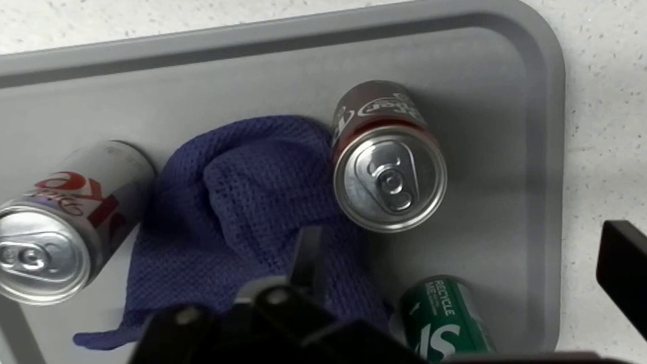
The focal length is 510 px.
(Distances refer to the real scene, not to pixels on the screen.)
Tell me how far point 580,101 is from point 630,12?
6.1 centimetres

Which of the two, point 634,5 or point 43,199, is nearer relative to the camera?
point 43,199

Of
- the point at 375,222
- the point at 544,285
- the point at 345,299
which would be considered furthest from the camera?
the point at 544,285

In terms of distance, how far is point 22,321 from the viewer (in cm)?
39.7

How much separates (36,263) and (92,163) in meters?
0.066

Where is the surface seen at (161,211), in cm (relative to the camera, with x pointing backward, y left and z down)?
(-34.6, 10.6, 2.0)

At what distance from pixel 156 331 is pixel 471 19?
267mm

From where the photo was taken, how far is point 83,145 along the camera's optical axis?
348mm

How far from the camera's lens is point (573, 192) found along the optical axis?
0.352 metres

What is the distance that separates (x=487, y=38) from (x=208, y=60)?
17.5 cm

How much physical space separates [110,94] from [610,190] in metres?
0.345

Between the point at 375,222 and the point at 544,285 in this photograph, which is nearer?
the point at 375,222

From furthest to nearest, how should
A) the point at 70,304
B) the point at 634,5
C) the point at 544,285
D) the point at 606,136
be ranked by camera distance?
the point at 70,304 → the point at 544,285 → the point at 606,136 → the point at 634,5

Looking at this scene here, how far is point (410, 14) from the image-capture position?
0.295 metres

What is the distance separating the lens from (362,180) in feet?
0.779

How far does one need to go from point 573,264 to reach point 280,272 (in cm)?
23.2

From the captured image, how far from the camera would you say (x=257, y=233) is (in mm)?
292

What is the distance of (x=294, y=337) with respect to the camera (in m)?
0.099

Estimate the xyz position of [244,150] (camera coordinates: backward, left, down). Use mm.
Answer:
(-306, 46, -18)

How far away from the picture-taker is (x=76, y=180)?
0.281 meters

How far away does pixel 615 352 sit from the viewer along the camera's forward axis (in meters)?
0.403

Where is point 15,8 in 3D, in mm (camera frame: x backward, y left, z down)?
(-320, 182, -103)
